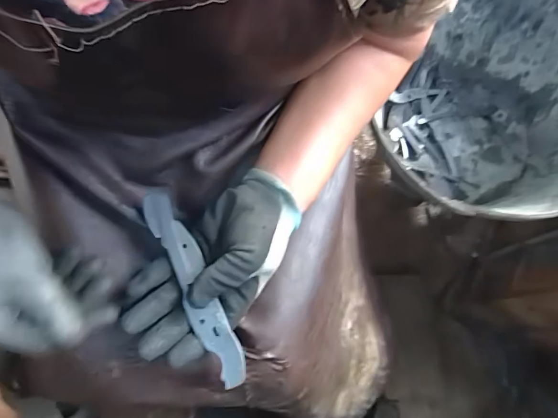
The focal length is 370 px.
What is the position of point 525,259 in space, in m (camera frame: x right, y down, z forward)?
(0.429, 0.089, 0.652)

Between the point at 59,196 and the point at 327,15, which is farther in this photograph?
the point at 59,196

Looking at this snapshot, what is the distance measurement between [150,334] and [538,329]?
26.29 inches

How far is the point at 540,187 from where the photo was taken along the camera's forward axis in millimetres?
648

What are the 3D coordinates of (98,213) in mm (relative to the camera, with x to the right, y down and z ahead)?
(-171, 4, 354)

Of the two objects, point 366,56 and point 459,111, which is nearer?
point 366,56

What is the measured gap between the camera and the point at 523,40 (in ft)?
2.317

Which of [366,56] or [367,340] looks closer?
[366,56]

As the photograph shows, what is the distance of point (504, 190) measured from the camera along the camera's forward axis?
2.340 ft

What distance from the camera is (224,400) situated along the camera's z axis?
0.341 m

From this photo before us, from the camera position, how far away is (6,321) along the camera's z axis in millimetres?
253

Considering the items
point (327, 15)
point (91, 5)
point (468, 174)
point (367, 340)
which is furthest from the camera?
point (468, 174)

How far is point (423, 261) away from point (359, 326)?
41.4 centimetres

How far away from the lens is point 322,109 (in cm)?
33.5

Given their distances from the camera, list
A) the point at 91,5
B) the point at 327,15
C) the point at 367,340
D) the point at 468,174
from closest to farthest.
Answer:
the point at 91,5
the point at 327,15
the point at 367,340
the point at 468,174

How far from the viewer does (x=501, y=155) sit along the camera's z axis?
731 mm

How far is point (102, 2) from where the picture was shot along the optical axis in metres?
0.199

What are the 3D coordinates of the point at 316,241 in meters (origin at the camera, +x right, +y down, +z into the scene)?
(0.037, 0.032, 0.365)

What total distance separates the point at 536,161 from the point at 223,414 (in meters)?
0.765

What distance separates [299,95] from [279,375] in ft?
0.849

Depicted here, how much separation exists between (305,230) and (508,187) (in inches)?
21.40

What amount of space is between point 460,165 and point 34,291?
28.41 inches

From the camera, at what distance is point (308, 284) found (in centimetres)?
35.3
